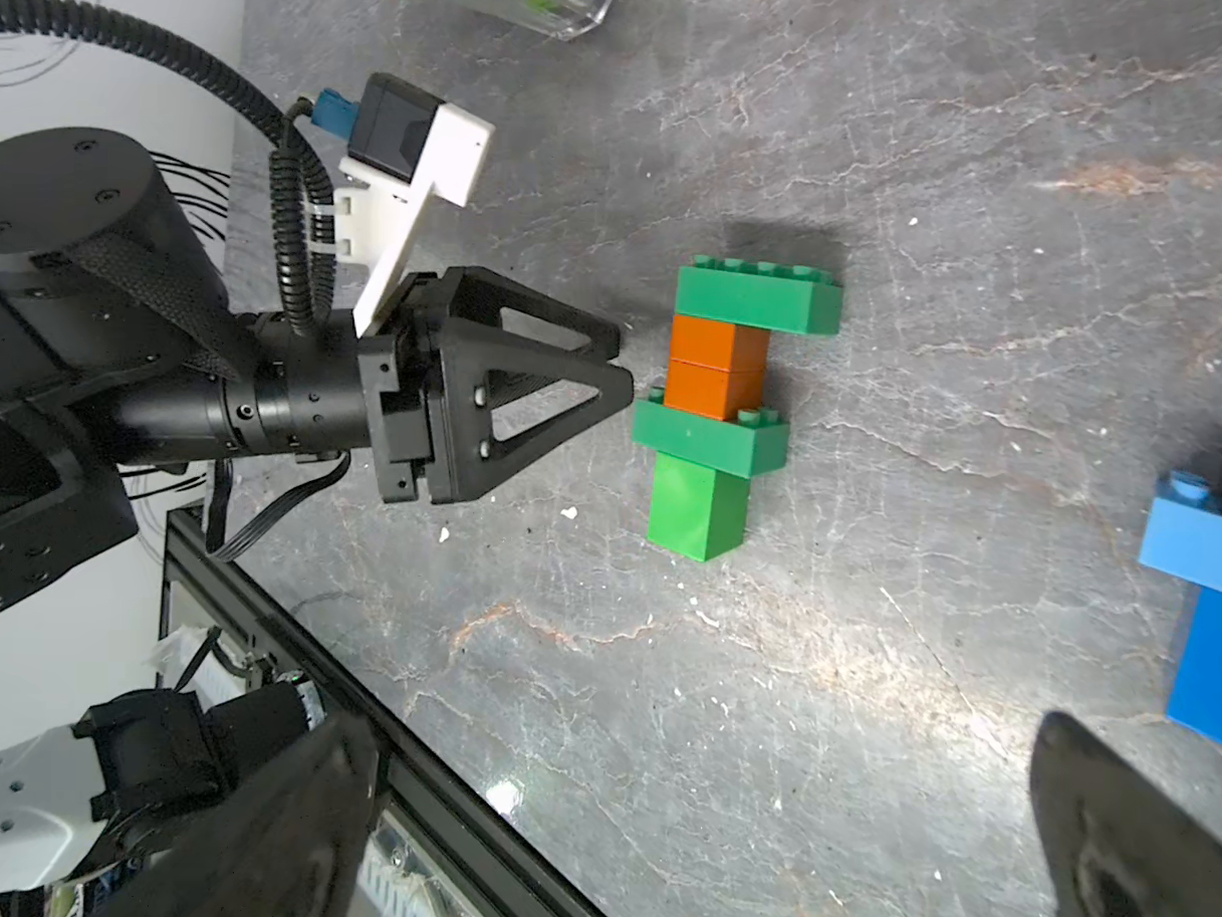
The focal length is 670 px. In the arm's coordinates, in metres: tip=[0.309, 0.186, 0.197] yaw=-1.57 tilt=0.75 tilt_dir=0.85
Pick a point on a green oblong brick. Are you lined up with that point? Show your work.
Green oblong brick: at (742, 450)
Going straight down, the gripper lands at: (992, 514)
Gap right in the picture ≈ -0.088 m
Gap up in the picture ≈ 0.019 m
Picture right, in the arm's axes = (cos(yaw), sin(yaw)) = (cos(-1.57), sin(-1.57)) = (0.001, -1.000)
Picture up, in the arm's axes = (-sin(yaw), cos(yaw)) = (1.000, 0.001)
Move = gap right * picture right + gap up * picture up = -0.088 * (0.001, -1.000) + 0.019 * (1.000, 0.001) = (0.019, 0.088) m
New position = tip + move = (0.309, 0.186) + (0.019, 0.088) = (0.328, 0.274) m
Distance to move = sqrt(0.019^2 + 0.088^2) = 0.090 m
Lined up (within 0.02 m)? 0.090 >= 0.02, so no
